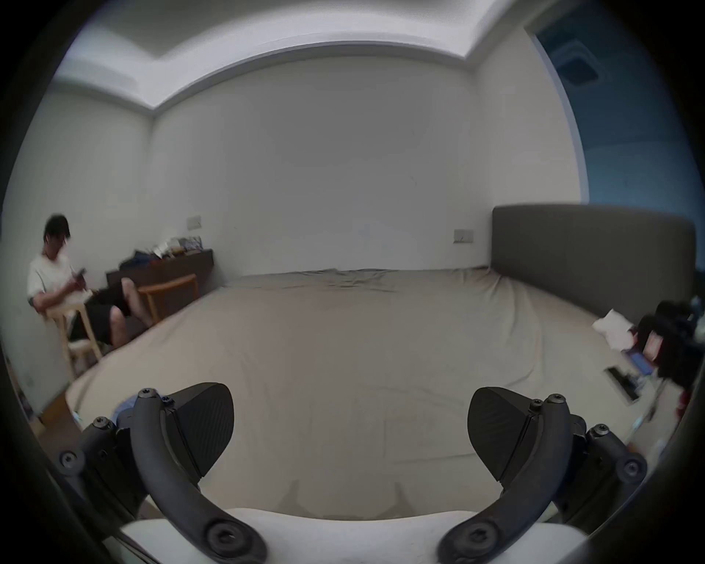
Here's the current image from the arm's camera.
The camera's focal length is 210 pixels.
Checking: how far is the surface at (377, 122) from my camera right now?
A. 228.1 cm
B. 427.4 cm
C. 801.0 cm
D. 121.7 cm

D. 121.7 cm

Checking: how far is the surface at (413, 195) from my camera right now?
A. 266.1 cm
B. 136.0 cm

B. 136.0 cm

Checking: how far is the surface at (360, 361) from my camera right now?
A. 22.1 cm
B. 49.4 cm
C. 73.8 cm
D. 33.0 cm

B. 49.4 cm

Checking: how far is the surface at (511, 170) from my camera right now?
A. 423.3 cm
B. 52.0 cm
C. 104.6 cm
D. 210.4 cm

C. 104.6 cm

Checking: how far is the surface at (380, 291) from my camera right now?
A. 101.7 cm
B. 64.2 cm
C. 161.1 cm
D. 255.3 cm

A. 101.7 cm

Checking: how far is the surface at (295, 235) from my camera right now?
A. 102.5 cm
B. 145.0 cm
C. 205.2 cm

B. 145.0 cm

